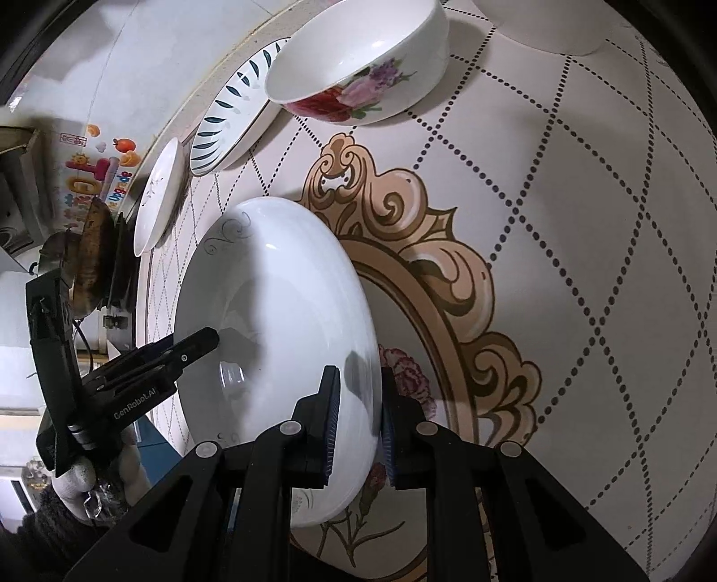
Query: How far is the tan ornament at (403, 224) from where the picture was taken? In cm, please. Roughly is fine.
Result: 14 centimetres.
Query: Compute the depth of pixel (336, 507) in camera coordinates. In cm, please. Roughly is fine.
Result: 10 centimetres.
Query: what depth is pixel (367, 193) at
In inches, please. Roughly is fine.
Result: 6 inches.
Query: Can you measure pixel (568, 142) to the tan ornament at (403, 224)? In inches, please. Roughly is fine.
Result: 4 inches.
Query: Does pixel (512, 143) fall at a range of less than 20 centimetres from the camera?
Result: Yes.
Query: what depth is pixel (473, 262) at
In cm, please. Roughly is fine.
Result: 12 centimetres.
